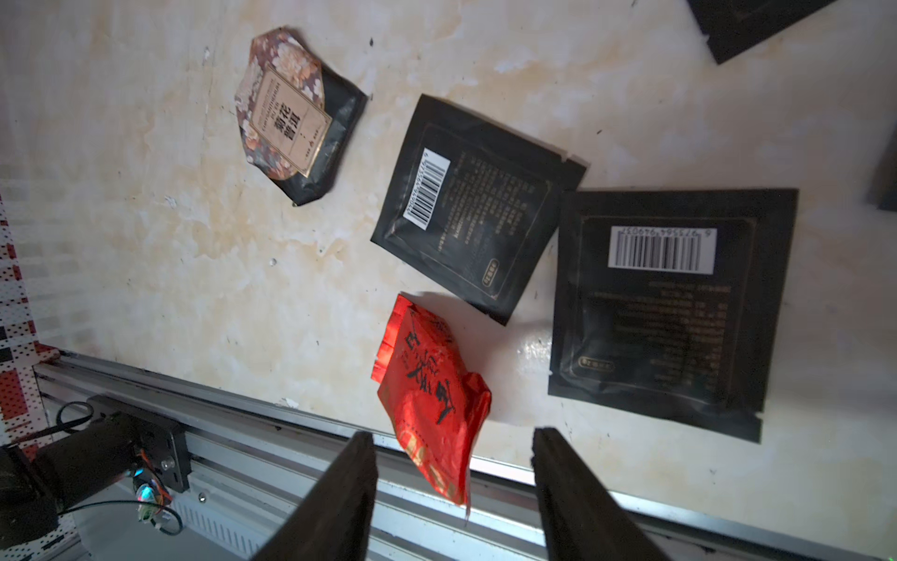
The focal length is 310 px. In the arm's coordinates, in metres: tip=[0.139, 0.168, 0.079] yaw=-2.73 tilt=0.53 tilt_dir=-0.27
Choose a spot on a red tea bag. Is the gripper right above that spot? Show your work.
Red tea bag: pixel (432, 388)
Going straight down, the gripper lands at: (487, 401)
Offset right in the picture ≈ -0.027 m
Offset up in the picture ≈ -0.002 m
Picture right, in the arm's axes = (cos(yaw), sin(yaw)) = (cos(-2.73), sin(-2.73)) = (-0.916, -0.400)
Picture up, in the arm's axes = (-sin(yaw), cos(yaw)) = (0.400, -0.916)
Move = offset right × picture right + offset up × picture up = -0.027 × (-0.916, -0.400) + (-0.002) × (0.400, -0.916) = (0.024, 0.013) m
New position = tip + move = (0.139, 0.168) + (0.024, 0.013) = (0.163, 0.181) m
Length of the move = √(0.024² + 0.013²) = 0.027 m
Lined up (within 0.02 m)? 0.027 ≥ 0.02, so no
